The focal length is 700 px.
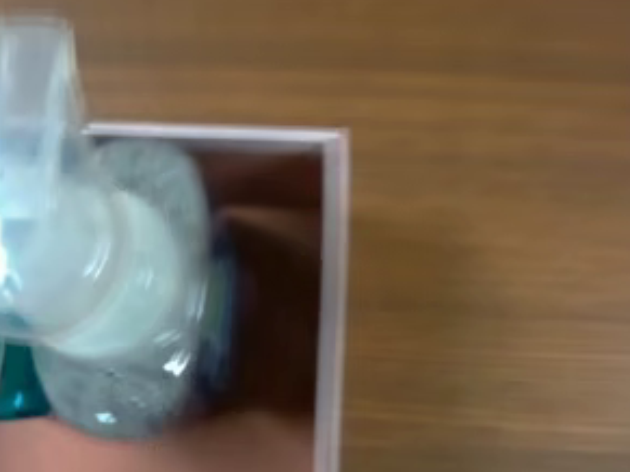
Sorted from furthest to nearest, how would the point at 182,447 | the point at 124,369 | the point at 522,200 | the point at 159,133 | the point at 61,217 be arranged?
the point at 522,200 > the point at 182,447 > the point at 159,133 > the point at 124,369 > the point at 61,217

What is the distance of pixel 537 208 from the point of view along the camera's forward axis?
29.4cm

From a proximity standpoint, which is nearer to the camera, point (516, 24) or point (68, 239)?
point (68, 239)

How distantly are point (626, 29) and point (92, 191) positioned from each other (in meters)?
0.264

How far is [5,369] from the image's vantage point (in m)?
0.180

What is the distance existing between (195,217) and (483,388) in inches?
6.02

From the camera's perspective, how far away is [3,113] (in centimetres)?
12.5

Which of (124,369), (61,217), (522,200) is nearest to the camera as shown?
(61,217)

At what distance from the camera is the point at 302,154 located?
0.213m

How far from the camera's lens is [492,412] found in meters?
0.278

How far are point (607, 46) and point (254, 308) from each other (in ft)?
0.611

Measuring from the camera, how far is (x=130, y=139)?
0.194 metres

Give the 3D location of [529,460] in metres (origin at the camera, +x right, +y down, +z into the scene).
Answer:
(0.085, 0.089, 0.275)

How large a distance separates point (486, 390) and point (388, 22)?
0.525ft

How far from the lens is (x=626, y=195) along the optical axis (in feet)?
0.968

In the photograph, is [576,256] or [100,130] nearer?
[100,130]

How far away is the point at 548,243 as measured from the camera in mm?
291

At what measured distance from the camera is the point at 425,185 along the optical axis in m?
0.295

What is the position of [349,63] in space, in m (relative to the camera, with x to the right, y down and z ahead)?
(0.015, -0.073, 0.305)

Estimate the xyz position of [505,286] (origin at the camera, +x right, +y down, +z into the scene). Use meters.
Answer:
(0.077, 0.021, 0.288)

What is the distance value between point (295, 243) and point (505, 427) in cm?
11.2

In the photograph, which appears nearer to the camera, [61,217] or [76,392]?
[61,217]

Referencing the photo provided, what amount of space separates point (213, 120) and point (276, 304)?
0.083m
